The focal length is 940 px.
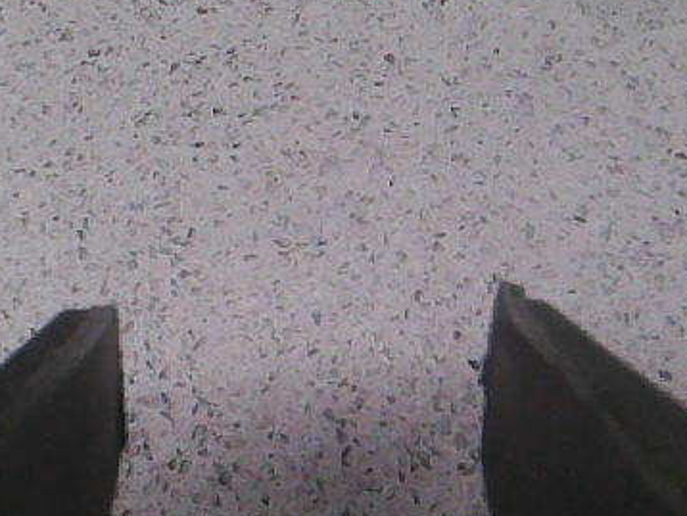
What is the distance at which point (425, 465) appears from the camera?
201 millimetres

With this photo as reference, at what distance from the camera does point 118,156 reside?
227 millimetres

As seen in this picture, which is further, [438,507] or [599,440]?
[438,507]

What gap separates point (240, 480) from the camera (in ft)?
0.647

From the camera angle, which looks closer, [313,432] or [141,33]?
[313,432]

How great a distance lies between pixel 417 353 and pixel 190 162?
0.071 meters

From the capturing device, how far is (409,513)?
197 millimetres

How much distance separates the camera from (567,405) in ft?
0.316

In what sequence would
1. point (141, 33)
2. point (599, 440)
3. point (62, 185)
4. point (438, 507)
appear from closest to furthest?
point (599, 440) < point (438, 507) < point (62, 185) < point (141, 33)

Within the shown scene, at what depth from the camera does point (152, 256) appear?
0.712ft

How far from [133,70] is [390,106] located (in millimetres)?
67

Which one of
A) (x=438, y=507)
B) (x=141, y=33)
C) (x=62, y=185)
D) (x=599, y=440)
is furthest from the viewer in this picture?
(x=141, y=33)

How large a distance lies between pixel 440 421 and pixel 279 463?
3.5 cm

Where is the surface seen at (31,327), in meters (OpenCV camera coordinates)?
(-0.068, 0.015, 0.208)

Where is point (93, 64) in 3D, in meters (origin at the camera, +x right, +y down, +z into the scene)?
(-0.065, -0.050, 0.239)

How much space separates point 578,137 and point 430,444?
0.288 feet

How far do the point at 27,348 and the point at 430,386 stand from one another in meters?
0.118

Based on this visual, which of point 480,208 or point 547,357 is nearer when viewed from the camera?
point 547,357

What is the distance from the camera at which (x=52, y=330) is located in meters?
0.109

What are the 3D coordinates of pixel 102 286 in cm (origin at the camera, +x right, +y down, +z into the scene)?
(-5.4, 0.6, 21.3)

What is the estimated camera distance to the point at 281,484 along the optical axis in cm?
19.7

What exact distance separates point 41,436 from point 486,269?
14.4cm

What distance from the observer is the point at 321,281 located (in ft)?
0.711
